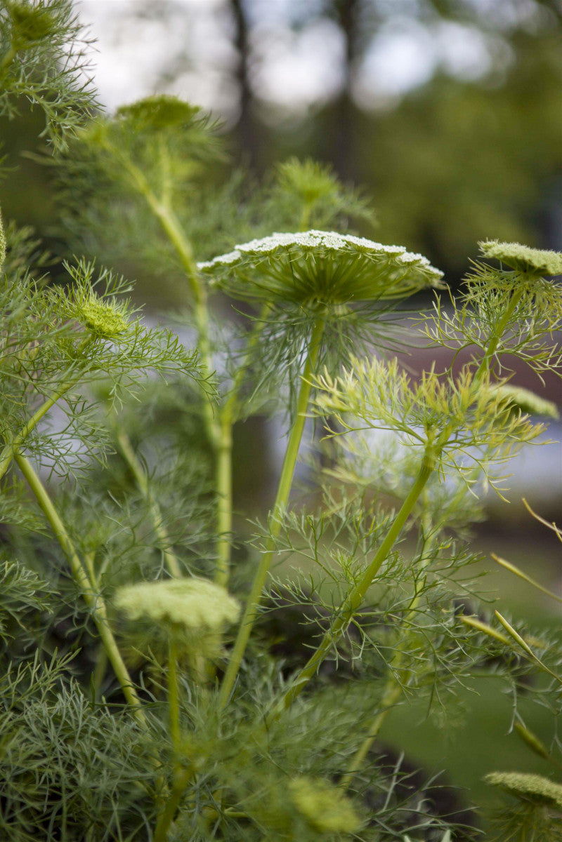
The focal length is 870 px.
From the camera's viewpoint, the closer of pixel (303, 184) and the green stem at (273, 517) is the green stem at (273, 517).
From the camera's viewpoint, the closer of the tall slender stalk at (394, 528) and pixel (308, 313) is the tall slender stalk at (394, 528).
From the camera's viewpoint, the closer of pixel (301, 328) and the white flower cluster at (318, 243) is the white flower cluster at (318, 243).
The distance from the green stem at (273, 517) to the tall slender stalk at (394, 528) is 6.2cm.
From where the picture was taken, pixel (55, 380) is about 37.2cm away.
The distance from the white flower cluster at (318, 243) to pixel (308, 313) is 6.1cm.
